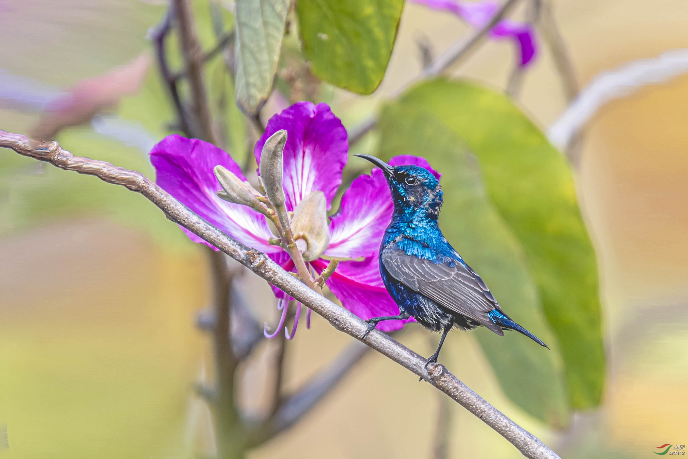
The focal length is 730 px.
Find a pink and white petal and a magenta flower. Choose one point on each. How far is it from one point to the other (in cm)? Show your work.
Pink and white petal: pixel (203, 187), depth ≈ 23.4 cm
Magenta flower: pixel (298, 180), depth ≈ 25.0 cm
Difference in the image plane ≈ 3.0 cm
Depth difference = 25.0 − 23.4 = 1.6 cm
Total distance = √(difference in the image plane² + depth difference²) = √(3.0² + 1.6²) = 3.4 cm
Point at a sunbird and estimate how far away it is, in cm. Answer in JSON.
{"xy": [431, 264], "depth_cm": 22.6}
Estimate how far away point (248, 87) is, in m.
0.235
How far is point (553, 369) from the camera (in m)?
0.326
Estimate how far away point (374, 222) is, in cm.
25.6
